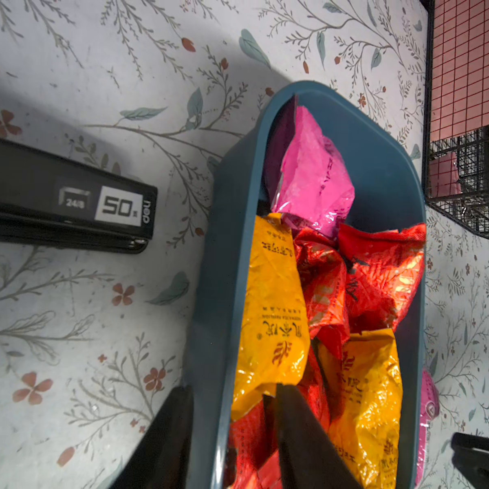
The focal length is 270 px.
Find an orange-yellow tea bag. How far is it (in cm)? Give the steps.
Location: (362, 377)
Edges: (332, 416), (400, 407)
Size in the image = √((400 − 332)² + (416 − 407)²) = 69 px
Real size ≈ 4.5 cm
Depth = focal length × real size / size in the image = 270 × 4.5 / 69 = 17.6 cm
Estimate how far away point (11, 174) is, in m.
0.092
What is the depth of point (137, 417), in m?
0.151
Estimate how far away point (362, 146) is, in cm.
19.7
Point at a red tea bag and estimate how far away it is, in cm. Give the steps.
Location: (384, 255)
Edges: (382, 232), (383, 328)
Size in the image = √((383 − 382)² + (328 − 232)²) = 96 px
Real size ≈ 6.1 cm
Depth = focal length × real size / size in the image = 270 × 6.1 / 96 = 17.2 cm
